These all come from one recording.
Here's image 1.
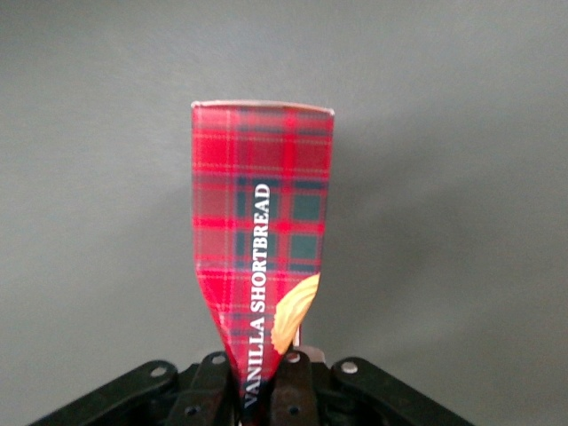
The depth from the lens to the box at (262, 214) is 4.2 inches.
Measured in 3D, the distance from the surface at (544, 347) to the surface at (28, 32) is 20.3 inches.
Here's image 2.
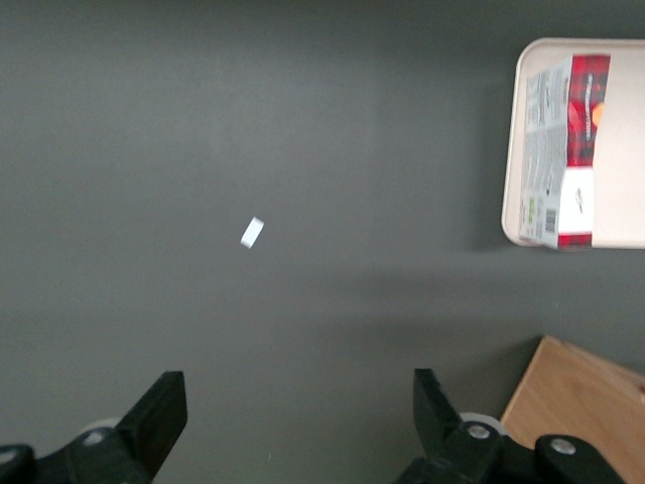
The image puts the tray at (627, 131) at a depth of 20.8 inches.
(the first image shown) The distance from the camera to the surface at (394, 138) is 11.0 inches.
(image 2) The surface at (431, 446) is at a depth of 4.7 inches.
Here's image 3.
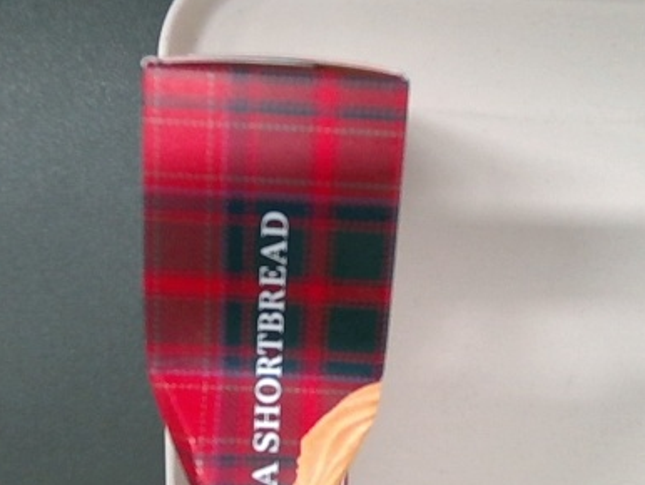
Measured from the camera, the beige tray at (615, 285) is 9.5 inches away.
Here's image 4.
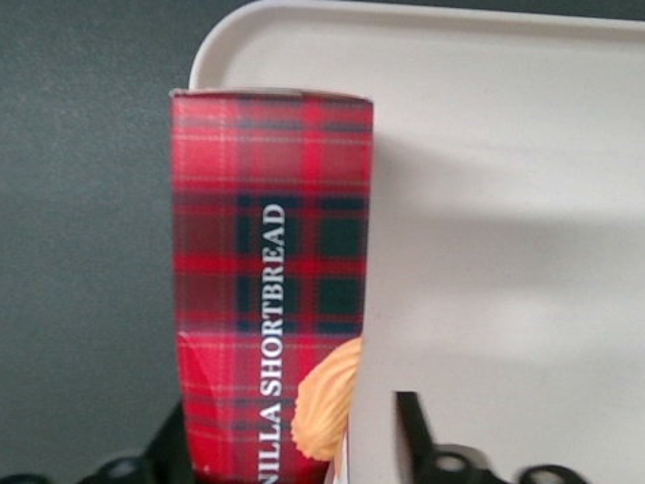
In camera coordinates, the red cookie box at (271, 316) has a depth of 4.1 inches.
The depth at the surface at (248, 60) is 8.1 inches.
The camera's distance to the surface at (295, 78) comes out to 8.2 inches.
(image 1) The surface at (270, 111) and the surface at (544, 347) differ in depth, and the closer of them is the surface at (270, 111).
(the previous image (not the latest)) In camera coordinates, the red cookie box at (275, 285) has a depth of 4.3 inches.
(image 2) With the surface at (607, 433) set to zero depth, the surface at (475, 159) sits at 4.7 inches.
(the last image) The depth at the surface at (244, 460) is 4.2 inches.
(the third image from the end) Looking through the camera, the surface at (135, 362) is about 23.0 inches away.
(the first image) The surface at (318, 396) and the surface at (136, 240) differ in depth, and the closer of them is the surface at (318, 396).
